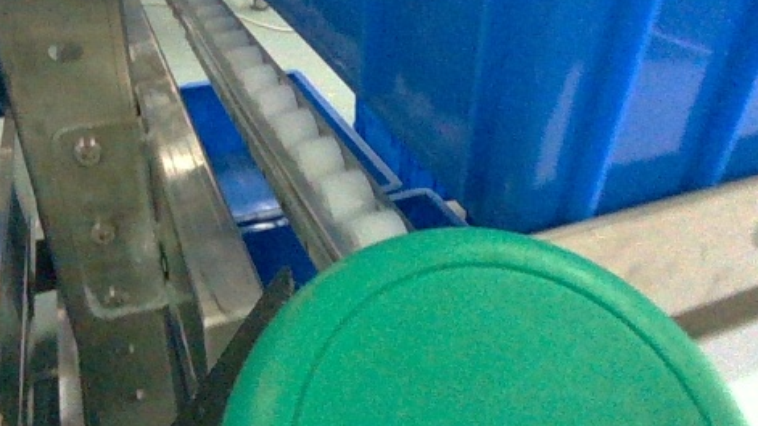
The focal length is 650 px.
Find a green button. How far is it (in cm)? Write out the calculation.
Position in the image: (488, 386)
Opposite edges: (240, 372), (716, 372)
Size in the image = 716 − 240 = 476 px
Real size ≈ 5.1 cm
Depth = focal length × real size / size in the image = 650 × 5.1 / 476 = 7.0 cm
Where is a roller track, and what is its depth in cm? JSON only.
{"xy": [288, 132], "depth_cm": 36.0}
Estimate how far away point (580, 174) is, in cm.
23.3
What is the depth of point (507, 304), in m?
0.07
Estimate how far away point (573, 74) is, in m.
0.21
